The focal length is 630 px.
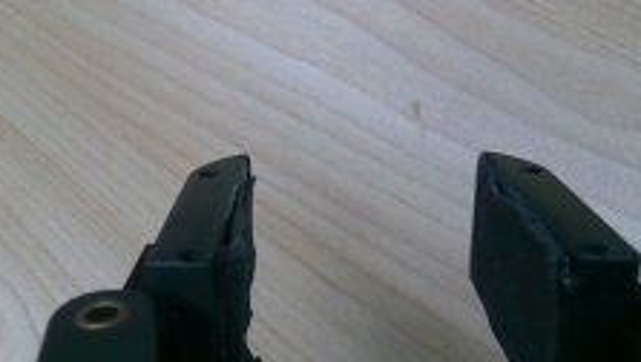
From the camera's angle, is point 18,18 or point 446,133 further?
point 18,18

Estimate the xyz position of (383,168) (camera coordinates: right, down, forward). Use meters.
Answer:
(0.015, -0.003, 0.152)

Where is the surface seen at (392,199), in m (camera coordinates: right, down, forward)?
(0.017, 0.004, 0.148)

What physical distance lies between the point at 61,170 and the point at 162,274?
106 millimetres

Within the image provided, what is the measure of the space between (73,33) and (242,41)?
5.2cm

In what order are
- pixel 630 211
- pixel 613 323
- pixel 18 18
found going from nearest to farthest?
pixel 613 323, pixel 630 211, pixel 18 18

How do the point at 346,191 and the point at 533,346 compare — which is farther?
the point at 346,191

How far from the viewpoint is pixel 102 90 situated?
171 millimetres

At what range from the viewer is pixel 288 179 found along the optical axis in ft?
0.51

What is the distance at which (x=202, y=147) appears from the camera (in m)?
0.16

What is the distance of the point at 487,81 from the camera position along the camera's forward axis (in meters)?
0.16

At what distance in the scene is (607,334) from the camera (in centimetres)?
7.2

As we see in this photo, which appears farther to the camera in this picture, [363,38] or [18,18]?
[18,18]

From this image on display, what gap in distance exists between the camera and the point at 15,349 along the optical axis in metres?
0.15

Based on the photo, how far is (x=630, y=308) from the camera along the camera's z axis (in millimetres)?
71

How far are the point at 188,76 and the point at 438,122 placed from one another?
6.8cm

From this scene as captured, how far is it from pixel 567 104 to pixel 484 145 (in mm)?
23

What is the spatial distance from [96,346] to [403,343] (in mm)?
86

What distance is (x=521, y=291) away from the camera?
0.08 meters

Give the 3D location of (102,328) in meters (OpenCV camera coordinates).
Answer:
(-0.023, 0.015, 0.066)

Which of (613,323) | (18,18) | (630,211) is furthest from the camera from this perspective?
(18,18)

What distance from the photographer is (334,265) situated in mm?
144

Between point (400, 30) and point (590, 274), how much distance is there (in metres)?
0.11
